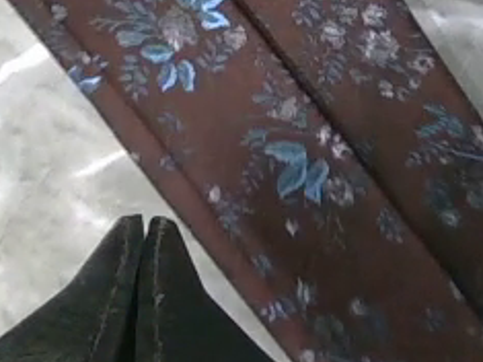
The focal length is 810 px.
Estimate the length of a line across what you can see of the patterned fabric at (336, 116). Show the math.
Physical size ≈ 6.8 cm
Edges: (193, 231), (428, 44)
Apparent size = √((428 − 193)² + (231 − 44)²) = 300 px
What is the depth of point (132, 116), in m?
0.185
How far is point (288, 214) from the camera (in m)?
0.182
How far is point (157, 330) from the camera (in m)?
0.092
